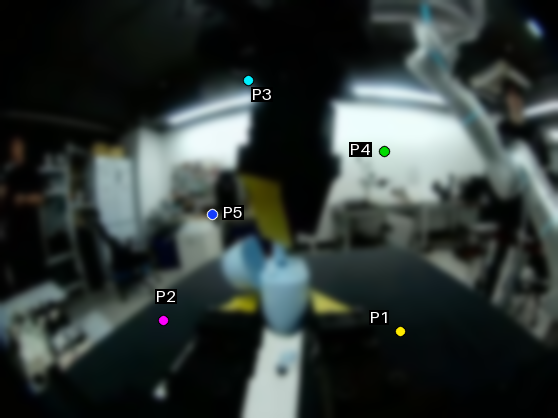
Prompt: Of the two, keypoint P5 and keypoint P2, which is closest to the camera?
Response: Keypoint P2

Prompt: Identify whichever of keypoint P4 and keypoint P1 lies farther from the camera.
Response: Keypoint P4

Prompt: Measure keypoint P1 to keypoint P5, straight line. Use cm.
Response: 305 centimeters

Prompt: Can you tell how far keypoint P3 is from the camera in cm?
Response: 271 centimeters

